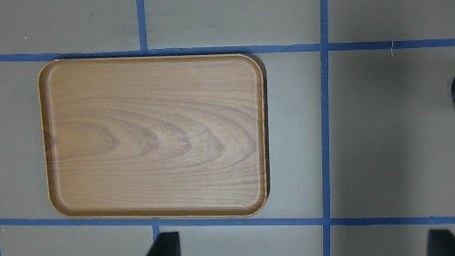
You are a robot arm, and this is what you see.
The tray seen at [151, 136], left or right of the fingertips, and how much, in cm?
That's 17.5 cm left.
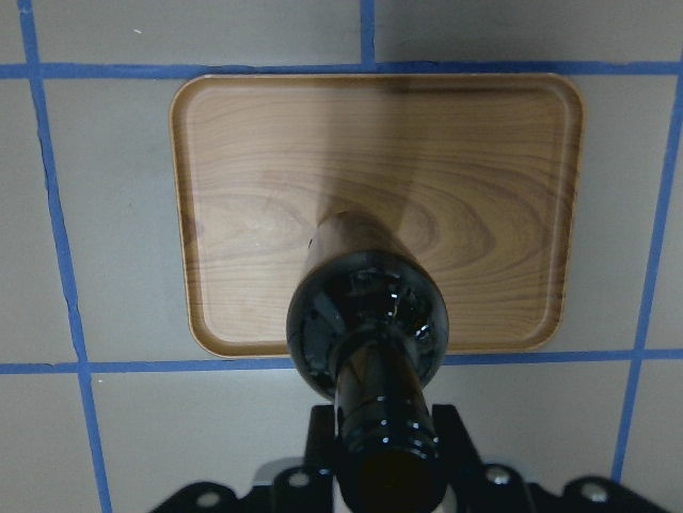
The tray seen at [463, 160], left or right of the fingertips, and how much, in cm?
That's 8.0 cm right.
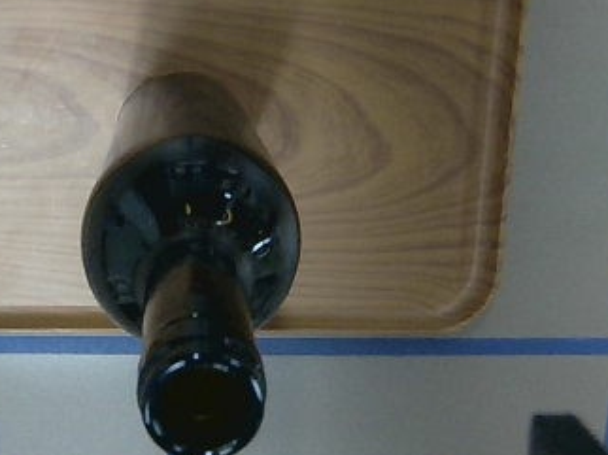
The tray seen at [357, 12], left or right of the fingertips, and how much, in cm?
That's 6.9 cm right.
